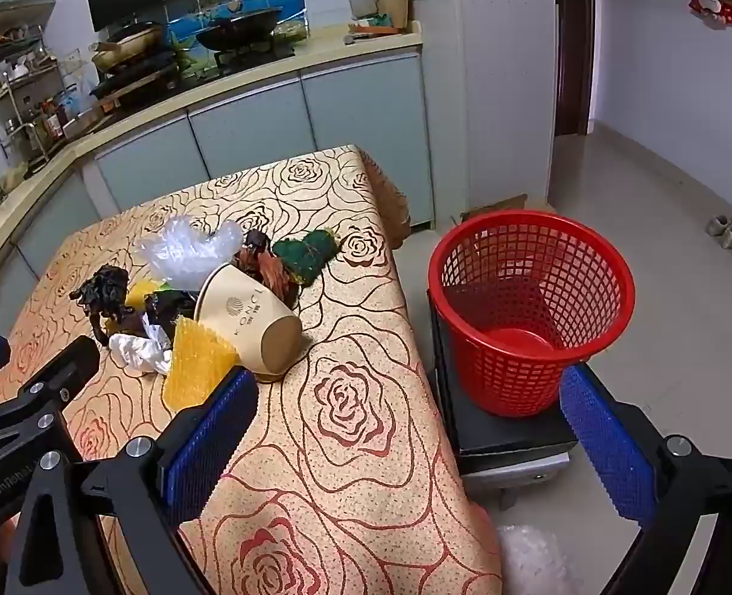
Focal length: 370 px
1. Depth of the surface at (674, 91) from the viewer? A rough figure will do. Say it as you would aloud.
forty-six inches
2. Is it the surface at (210, 386) or the surface at (617, 35) that's closer to the camera?
the surface at (210, 386)
3. Need depth of the surface at (379, 145) from the camera. A rough figure will do. Say it as you would aloud.
forty-six inches
4. depth of the surface at (665, 208)
A rough figure will do. Say it as you would aloud.
fifty-one inches
5. Is the camera closer to the surface at (464, 104) than to the surface at (267, 192)?
no
